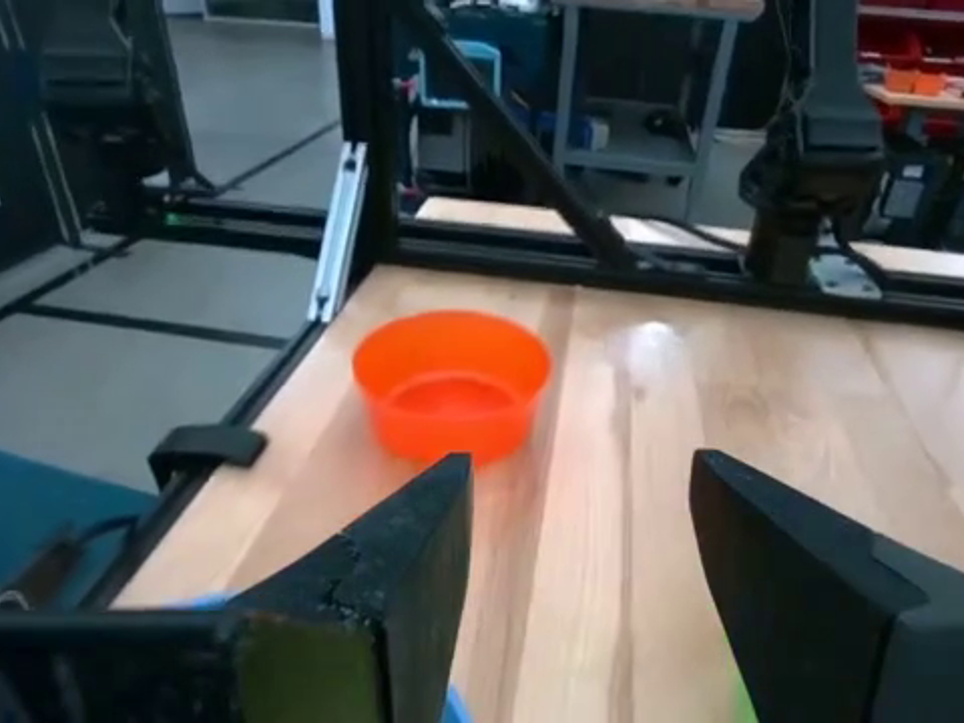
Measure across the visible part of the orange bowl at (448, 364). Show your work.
Physical size ≈ 10.8 cm
Edges: (360, 387), (543, 387)
Size in pixels = 543 - 360 = 183 px
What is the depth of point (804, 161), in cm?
47.2
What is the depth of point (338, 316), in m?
0.505
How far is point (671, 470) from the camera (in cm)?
37.4
